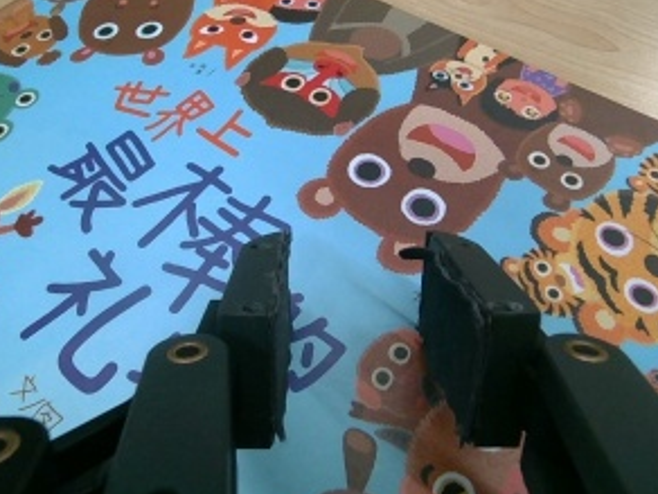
How far do you reckon point [136, 125] is from point [23, 161] (mm)? A rough figure will do. 34 millimetres
Compare the depth of point [478, 490] and point [136, 43]. Which is farther? Point [136, 43]
How far back from the lens is point [201, 368] (mm)? A rough figure will do. 63 millimetres
Assess if point [388, 129] is at a larger distance from the camera than point [503, 12]. Return a boolean. False
Tell me how far into the scene point [23, 161] sits, measured from the camera. In mm, please. A rough figure will do. 142 millimetres
distance from camera to point [136, 125] (mm)? A rough figure will do. 147 millimetres
distance from point [201, 368] to point [388, 129] (mm)? A rough figure will do. 99 millimetres
